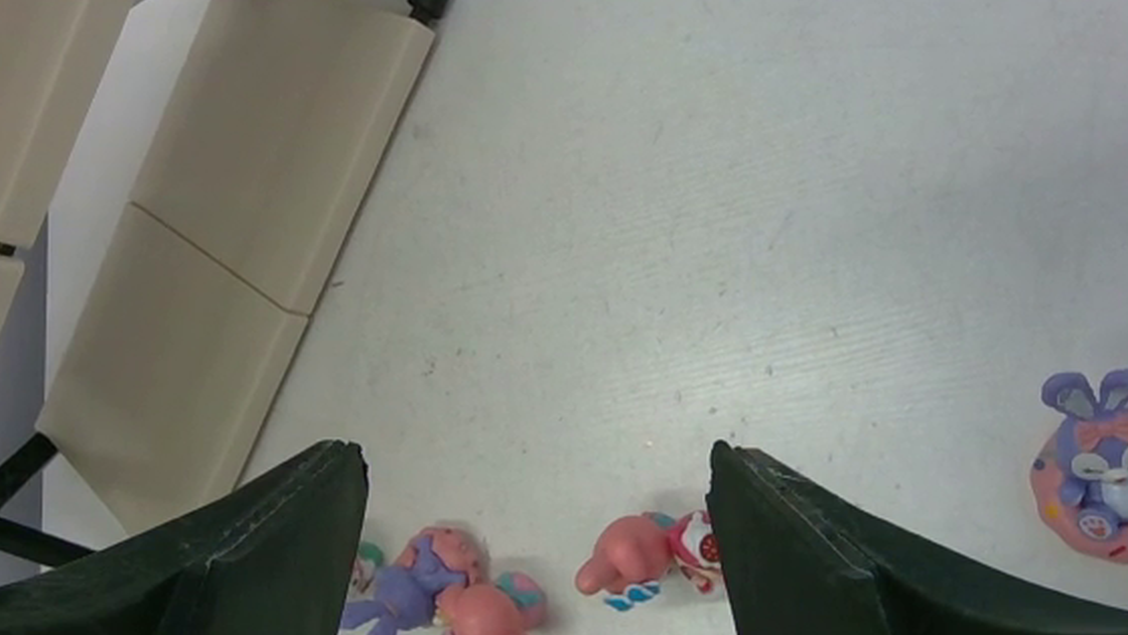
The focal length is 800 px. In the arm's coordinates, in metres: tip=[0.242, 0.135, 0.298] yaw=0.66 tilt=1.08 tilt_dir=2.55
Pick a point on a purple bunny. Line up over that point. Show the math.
Purple bunny: pixel (1112, 454)
Where the gripper would land: (821, 424)
Offset right in the image ≈ 0.118 m
Offset up in the image ≈ -0.012 m
Image right, in the arm's axes = (cos(yaw), sin(yaw)) = (cos(0.66), sin(0.66)) = (0.790, 0.613)
Image up, in the arm's axes = (-sin(yaw), cos(yaw)) = (-0.613, 0.790)
Move = offset right * image right + offset up * image up = 0.118 * (0.790, 0.613) + (-0.012) * (-0.613, 0.790) = (0.101, 0.063) m
Goal = tip + move = (0.242, 0.135) + (0.101, 0.063) = (0.343, 0.198) m
Distance to move = sqrt(0.101^2 + 0.063^2) = 0.119 m
Lined up already (within 0.02 m)? 0.119 >= 0.02, so no
